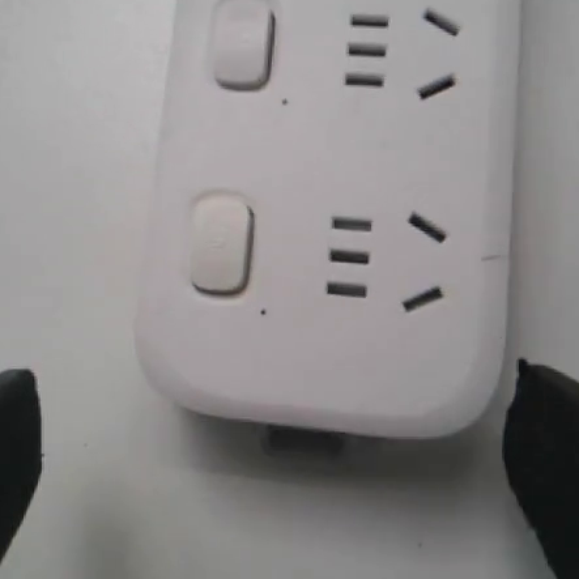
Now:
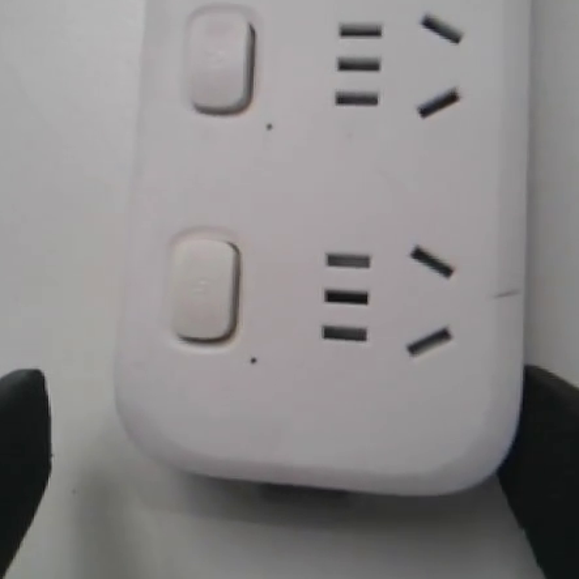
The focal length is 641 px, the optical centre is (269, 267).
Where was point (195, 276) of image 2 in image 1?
[212, 234]
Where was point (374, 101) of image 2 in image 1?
[379, 83]
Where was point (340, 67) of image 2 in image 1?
[350, 52]
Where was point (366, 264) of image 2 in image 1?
[368, 228]
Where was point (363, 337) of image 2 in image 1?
[363, 294]
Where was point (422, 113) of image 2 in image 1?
[422, 95]
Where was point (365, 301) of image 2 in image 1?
[366, 261]
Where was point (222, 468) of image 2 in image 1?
[231, 407]
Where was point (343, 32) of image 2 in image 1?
[354, 21]
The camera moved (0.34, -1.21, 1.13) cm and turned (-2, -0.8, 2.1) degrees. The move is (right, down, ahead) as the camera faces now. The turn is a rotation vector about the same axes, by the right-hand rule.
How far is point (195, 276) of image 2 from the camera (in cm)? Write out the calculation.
Same point in image 1: (212, 234)
Lens distortion: small
With the camera's turn undone = (212, 234) rotated by (2, 0.8, -2.1) degrees = (219, 214)
Parallax in y = 214 - 276 = -62 px
Pixels from centre = 214 - 267 = -53 px
Depth = (focal length * move down - pixels from centre * move ahead) / parallax = (641 * (-1.21) - (-53) * 1.13) / (-62) = (-775.61 - (-59.89)) / (-62) = -715.72 / (-62) = 11.5 cm
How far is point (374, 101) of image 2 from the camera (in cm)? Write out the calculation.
Same point in image 1: (379, 83)
Lens distortion: small
With the camera's turn undone = (379, 83) rotated by (2, 0.8, -2.1) degrees = (382, 54)
Parallax in y = 54 - 101 = -47 px
Pixels from centre = 54 - 267 = -213 px
Depth = (focal length * move down - pixels from centre * move ahead) / parallax = (641 * (-1.21) - (-213) * 1.13) / (-47) = (-775.61 - (-240.69)) / (-47) = -534.92 / (-47) = 11.4 cm
